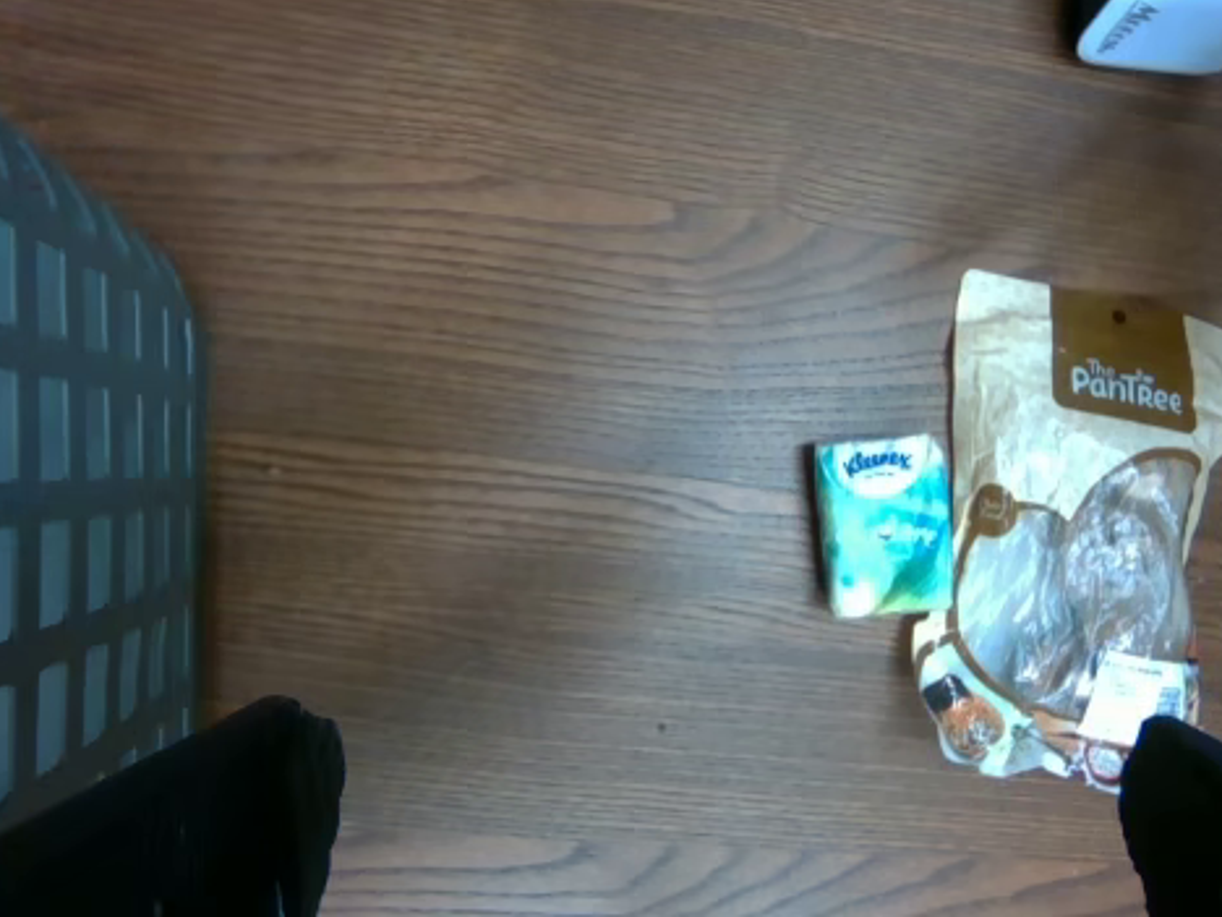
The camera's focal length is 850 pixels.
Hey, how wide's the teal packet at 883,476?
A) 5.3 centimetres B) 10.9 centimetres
A) 5.3 centimetres
